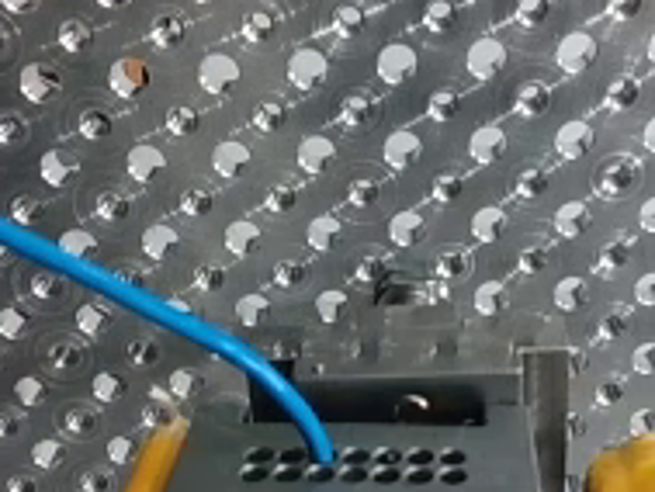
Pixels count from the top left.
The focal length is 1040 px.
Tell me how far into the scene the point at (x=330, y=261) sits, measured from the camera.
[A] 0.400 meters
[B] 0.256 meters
B
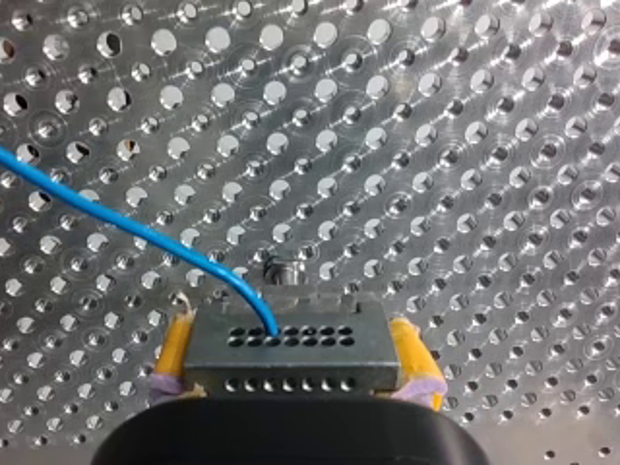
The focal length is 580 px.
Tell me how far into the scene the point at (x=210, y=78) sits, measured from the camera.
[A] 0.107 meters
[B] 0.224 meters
B
